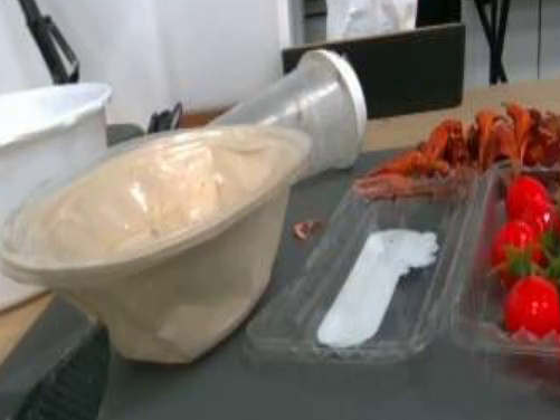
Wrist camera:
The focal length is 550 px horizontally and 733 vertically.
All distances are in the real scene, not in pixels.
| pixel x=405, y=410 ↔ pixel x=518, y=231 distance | 12 cm |
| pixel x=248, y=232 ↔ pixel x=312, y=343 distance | 5 cm |
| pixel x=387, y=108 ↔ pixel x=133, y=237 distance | 44 cm |
